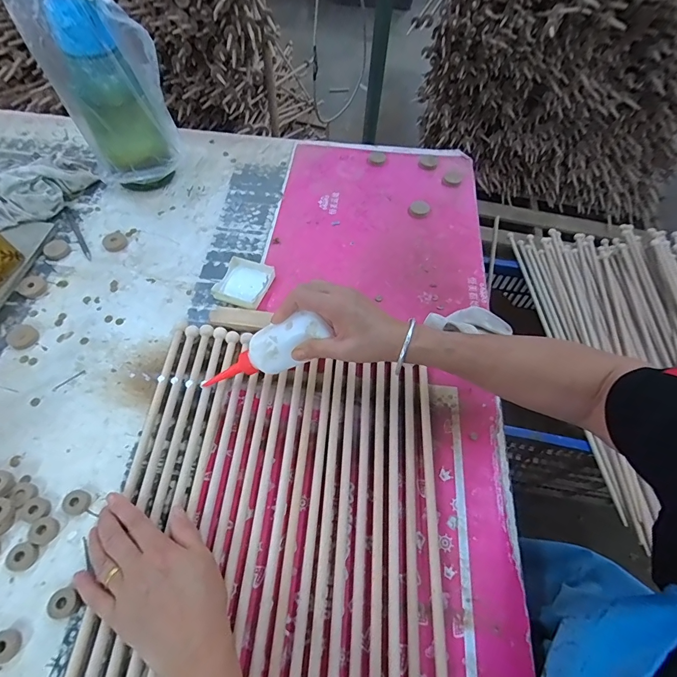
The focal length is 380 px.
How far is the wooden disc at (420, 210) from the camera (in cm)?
67.7
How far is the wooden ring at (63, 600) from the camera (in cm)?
36.9
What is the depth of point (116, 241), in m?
0.618
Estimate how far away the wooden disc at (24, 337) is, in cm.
52.5
